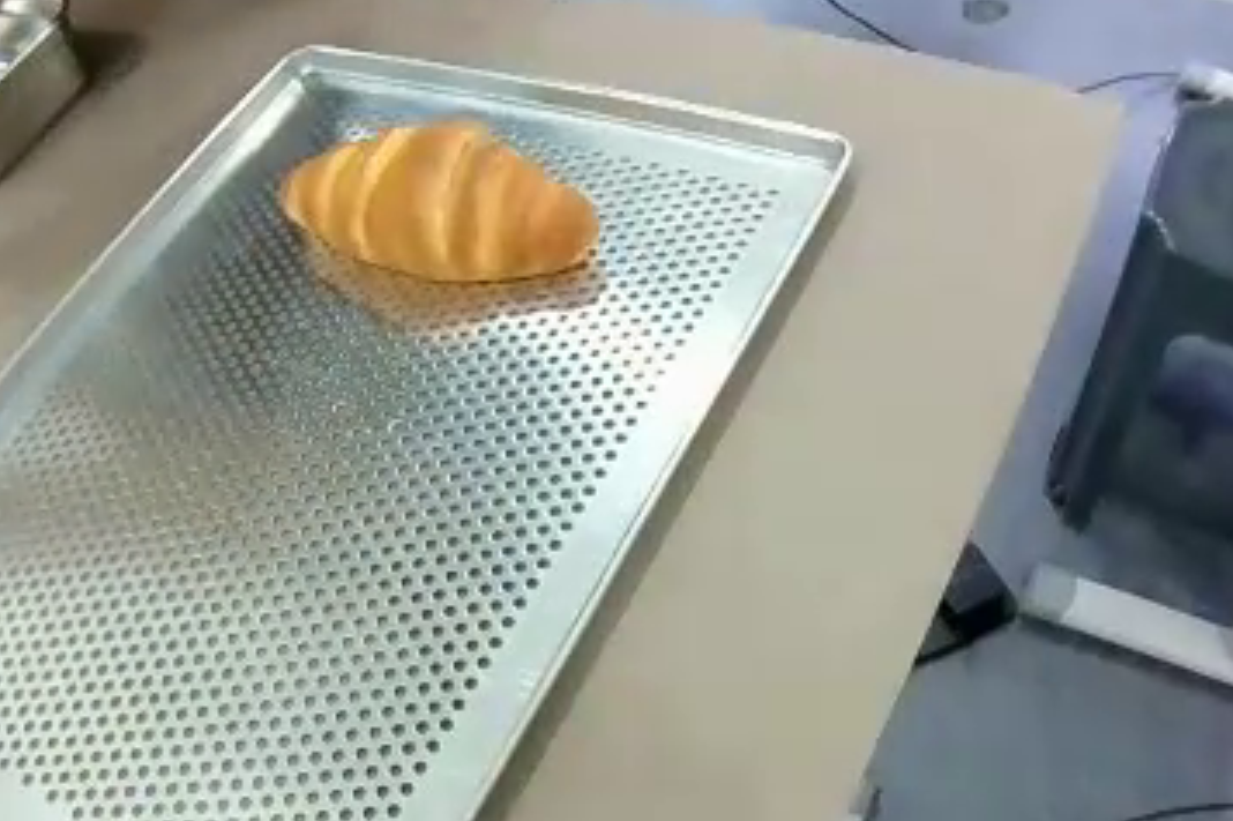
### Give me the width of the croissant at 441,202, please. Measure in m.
roughly 0.064 m

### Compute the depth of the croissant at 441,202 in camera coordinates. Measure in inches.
roughly 18.8 in

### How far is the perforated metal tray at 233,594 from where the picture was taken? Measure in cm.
roughly 44.5 cm

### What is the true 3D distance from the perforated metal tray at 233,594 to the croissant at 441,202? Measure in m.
roughly 0.171 m

